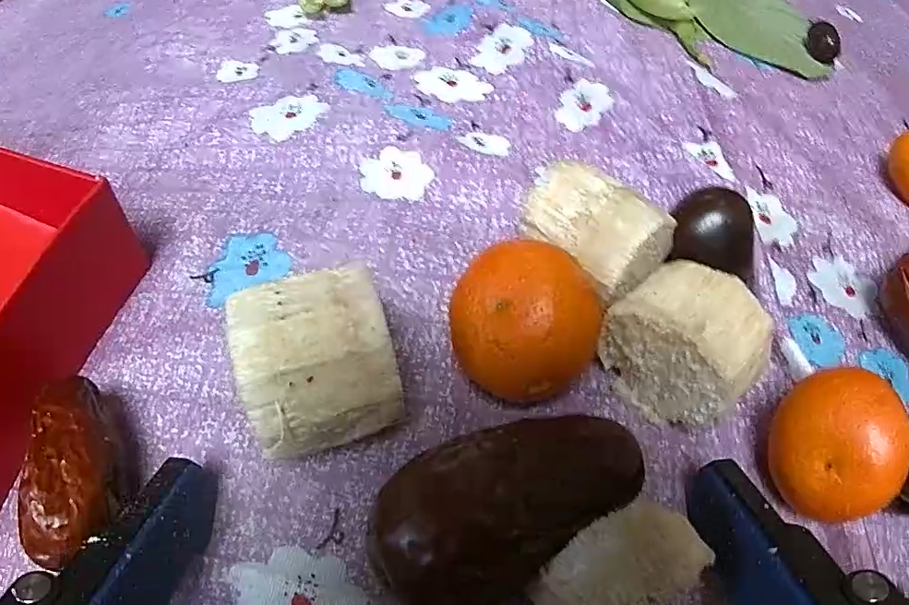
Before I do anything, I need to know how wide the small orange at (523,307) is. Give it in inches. About 1.2 in
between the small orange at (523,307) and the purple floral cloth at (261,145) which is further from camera The purple floral cloth
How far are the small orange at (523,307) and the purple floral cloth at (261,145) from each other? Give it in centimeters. About 11.4 cm
